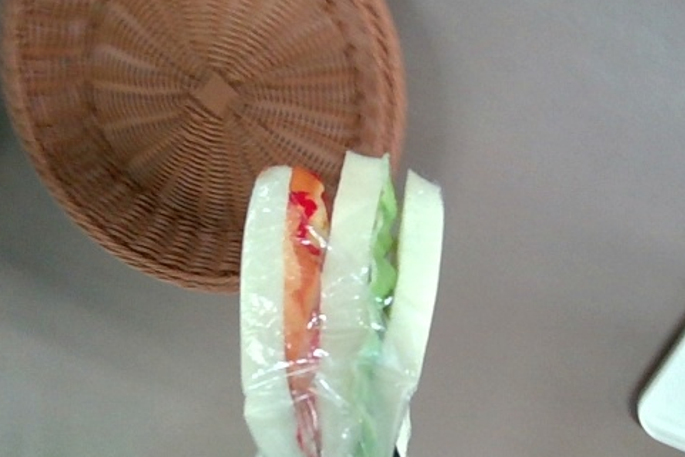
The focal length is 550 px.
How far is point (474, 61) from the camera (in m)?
0.410
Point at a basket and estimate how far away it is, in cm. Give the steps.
Pixel: (192, 46)
Edges: (6, 96), (405, 96)
Size in the image = 405 - 6 = 399 px
True size ~ 28.8 cm
Depth = focal length * true size / size in the image = 550 * 28.8 / 399 = 39.7 cm
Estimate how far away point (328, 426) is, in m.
0.112
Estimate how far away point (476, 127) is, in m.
0.426
